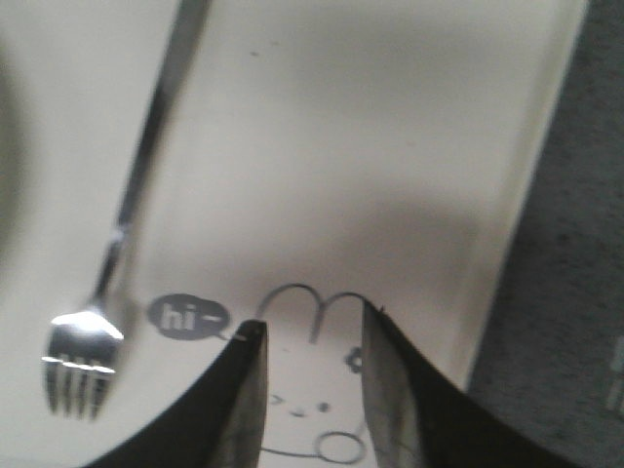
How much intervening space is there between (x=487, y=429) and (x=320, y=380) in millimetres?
134

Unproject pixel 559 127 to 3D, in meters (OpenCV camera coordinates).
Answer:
(0.103, -0.039, 0.200)

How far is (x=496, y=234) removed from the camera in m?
0.200

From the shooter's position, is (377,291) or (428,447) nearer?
(428,447)

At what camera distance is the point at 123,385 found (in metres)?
0.188

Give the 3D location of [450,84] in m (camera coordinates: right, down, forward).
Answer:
(0.056, -0.055, 0.191)

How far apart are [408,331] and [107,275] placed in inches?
4.72

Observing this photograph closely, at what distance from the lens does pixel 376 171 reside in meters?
0.191

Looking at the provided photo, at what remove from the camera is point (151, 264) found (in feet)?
0.605

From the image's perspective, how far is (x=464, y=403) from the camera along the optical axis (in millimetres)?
77

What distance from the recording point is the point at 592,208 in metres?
0.205

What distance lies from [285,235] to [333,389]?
0.067m

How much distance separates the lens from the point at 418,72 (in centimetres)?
18.9

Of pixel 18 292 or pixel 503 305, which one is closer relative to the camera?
pixel 18 292

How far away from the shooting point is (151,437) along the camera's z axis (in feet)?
0.226

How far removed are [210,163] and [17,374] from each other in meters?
0.108

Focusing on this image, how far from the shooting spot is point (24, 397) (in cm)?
18.4

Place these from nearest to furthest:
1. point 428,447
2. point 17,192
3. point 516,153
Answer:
1. point 428,447
2. point 17,192
3. point 516,153

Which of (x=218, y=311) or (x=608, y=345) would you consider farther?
(x=608, y=345)

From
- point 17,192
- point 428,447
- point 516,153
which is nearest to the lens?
point 428,447

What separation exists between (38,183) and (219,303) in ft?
0.261

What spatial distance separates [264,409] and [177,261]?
9.3 cm

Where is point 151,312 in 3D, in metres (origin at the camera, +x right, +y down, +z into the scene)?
(-0.061, 0.035, 0.186)
